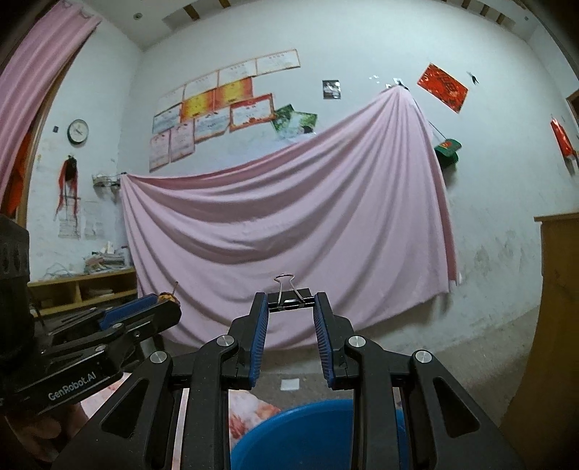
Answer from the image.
Tell me the distance between the camera and the spot at pixel (218, 134).
=> 117.3 cm
Work out how far the spot at pixel (134, 90) is from the spot at pixel (218, 134).
=> 132.2 cm
Give me the range from the camera to the spot at pixel (177, 217).
=> 114.5 cm
